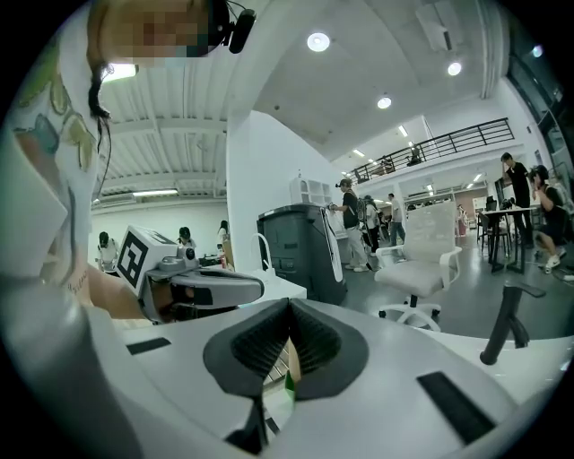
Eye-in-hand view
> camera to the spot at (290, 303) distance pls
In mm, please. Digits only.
105
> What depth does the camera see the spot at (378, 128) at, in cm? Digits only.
450.8
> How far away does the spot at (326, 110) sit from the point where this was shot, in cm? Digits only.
416.6
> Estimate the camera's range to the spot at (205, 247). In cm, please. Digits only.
366.8
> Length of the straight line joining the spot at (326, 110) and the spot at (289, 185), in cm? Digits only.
434.3
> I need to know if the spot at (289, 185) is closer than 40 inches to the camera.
No
